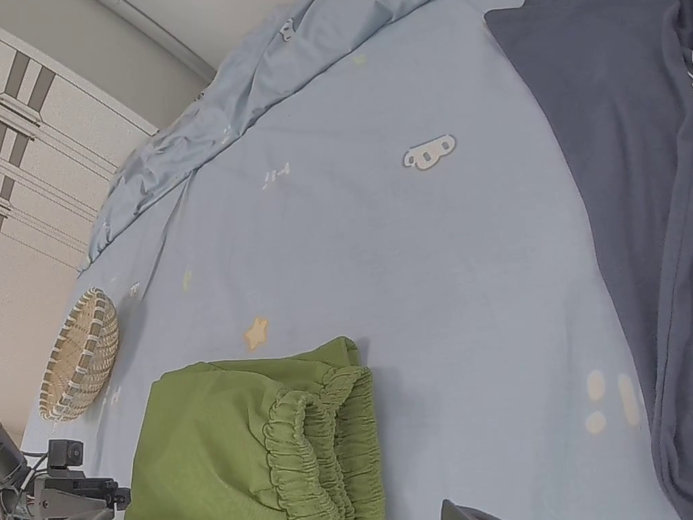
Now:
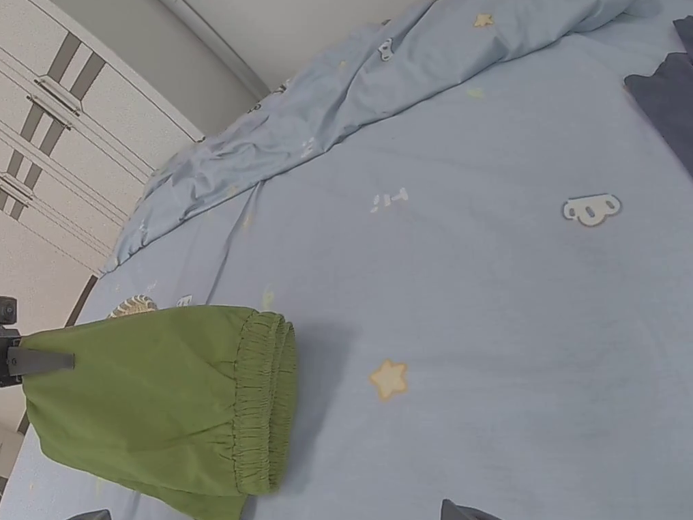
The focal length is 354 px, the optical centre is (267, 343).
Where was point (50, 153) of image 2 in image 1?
[20, 165]
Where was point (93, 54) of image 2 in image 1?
[43, 68]
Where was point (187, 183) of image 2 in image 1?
[137, 179]
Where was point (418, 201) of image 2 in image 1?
[296, 173]
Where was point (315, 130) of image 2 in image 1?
[231, 117]
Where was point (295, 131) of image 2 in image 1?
[215, 120]
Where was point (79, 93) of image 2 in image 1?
[36, 105]
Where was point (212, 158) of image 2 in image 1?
[155, 153]
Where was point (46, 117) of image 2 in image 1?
[10, 132]
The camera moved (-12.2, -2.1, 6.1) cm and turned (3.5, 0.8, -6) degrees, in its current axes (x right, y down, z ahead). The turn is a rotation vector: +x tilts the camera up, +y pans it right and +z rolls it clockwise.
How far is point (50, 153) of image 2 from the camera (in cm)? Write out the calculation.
Same point in image 1: (20, 165)
Lens distortion: too large to triangulate
Depth by eye ≈ 142.8 cm
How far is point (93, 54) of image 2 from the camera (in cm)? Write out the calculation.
Same point in image 1: (43, 68)
Lens distortion: too large to triangulate
Depth by eye ≈ 96.4 cm
